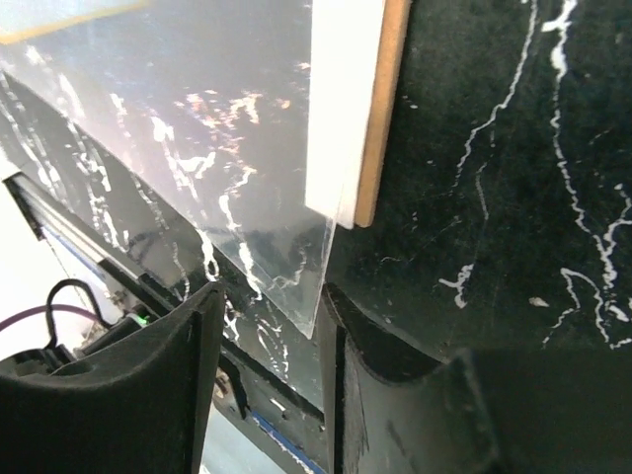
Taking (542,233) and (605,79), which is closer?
(605,79)

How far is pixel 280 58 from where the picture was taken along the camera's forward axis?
10.9 centimetres

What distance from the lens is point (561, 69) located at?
0.247ft

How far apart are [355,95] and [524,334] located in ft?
0.24

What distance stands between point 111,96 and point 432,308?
0.551 ft

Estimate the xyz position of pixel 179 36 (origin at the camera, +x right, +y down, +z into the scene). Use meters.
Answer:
(-0.043, -0.063, 0.132)

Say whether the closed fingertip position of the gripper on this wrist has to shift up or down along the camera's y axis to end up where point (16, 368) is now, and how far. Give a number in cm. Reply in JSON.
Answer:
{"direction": "down", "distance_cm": 7.3}

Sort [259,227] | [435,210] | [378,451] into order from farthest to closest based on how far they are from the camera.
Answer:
[259,227] → [435,210] → [378,451]

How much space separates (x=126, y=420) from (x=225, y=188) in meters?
0.12

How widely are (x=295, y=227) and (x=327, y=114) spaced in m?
0.05

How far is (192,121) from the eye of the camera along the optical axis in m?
0.16

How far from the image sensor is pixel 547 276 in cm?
9.8

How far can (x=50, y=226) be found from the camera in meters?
0.51

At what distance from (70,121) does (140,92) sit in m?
0.12

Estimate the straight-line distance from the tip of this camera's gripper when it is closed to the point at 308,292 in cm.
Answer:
2.5

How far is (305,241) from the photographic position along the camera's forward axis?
150 millimetres

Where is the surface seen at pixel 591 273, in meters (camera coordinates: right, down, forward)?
(0.056, 0.007, 0.091)

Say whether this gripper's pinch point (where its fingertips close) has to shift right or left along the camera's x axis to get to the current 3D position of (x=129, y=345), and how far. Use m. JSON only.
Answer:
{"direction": "left", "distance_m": 0.022}

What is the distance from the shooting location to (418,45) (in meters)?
0.09

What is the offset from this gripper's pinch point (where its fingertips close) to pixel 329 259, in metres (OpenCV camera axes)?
(0.021, -0.012, 0.000)

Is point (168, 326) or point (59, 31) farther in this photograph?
point (59, 31)

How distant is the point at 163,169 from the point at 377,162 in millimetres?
128

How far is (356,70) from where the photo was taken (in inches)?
3.77

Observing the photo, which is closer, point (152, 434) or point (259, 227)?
point (152, 434)

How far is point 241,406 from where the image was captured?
325mm

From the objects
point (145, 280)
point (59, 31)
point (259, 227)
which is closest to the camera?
point (259, 227)

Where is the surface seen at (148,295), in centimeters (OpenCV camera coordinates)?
(-14.4, 5.0, 35.7)
